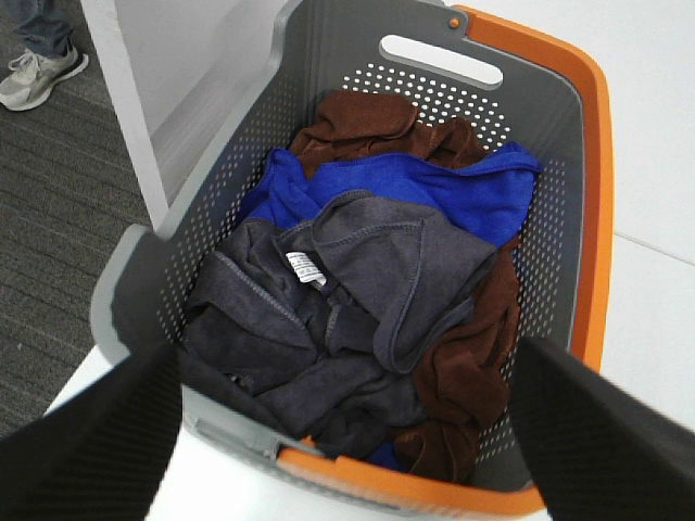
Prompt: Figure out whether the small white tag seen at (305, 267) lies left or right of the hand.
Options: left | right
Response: left

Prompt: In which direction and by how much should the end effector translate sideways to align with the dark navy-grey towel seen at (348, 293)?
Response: Right: 0.6 cm

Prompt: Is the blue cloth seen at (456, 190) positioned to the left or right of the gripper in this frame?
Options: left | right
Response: right

